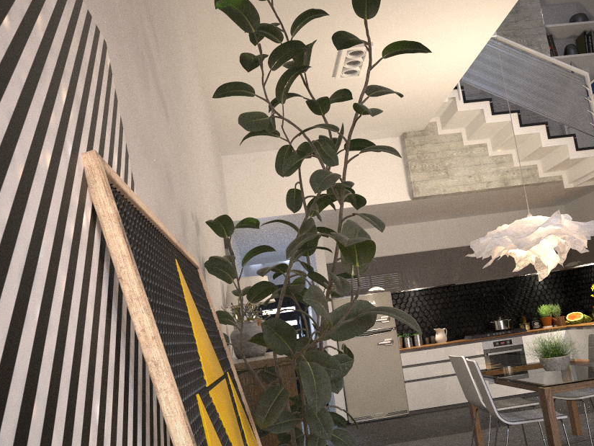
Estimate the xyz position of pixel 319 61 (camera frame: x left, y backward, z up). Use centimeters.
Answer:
(-19, -550, 138)

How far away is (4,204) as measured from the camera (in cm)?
65

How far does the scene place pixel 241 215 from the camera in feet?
25.3

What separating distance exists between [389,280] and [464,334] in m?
1.47

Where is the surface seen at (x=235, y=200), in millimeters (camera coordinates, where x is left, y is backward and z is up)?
(745, -7749, 268)

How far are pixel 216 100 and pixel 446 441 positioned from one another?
4096mm

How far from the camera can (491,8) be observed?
4912 mm

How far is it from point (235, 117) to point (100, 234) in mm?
5660

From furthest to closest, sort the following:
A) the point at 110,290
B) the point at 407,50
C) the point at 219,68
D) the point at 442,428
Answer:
1. the point at 442,428
2. the point at 219,68
3. the point at 407,50
4. the point at 110,290

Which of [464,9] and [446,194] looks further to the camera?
[446,194]

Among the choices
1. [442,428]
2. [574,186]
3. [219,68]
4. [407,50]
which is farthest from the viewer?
[574,186]

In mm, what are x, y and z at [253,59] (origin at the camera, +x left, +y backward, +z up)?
(200, -2962, 750)

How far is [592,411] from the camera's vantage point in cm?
691

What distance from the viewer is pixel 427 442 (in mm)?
6476

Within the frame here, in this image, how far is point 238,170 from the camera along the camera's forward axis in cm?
782

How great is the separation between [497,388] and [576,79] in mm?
4264

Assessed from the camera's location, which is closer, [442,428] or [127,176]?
[127,176]

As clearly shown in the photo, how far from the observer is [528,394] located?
8.76 m

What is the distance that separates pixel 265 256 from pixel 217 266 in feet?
25.2

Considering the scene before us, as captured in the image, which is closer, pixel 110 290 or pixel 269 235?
pixel 110 290

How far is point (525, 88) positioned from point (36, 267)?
7095mm

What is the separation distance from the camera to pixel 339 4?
4592 millimetres

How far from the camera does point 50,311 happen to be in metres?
0.71
